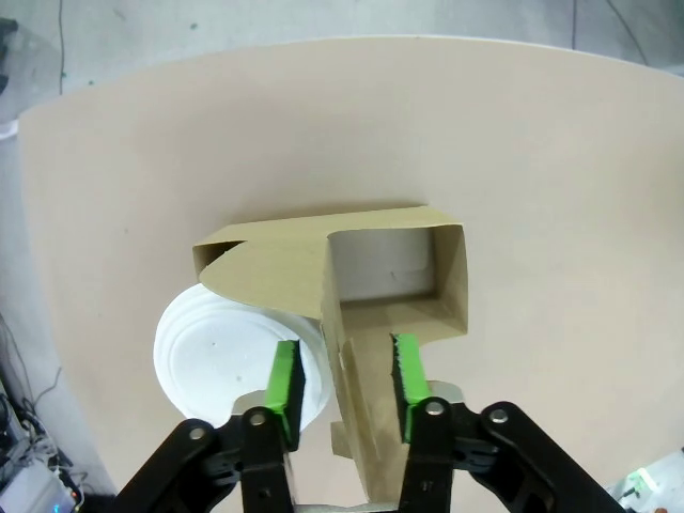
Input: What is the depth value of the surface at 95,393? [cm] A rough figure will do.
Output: About 36 centimeters
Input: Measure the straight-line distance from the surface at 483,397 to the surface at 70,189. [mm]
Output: About 473 millimeters
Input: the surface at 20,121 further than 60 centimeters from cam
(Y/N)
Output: N
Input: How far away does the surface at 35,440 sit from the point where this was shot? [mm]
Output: About 1328 millimeters
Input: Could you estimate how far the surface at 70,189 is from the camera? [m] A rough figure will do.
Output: About 0.31 meters
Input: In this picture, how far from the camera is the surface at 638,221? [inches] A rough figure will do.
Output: About 13 inches
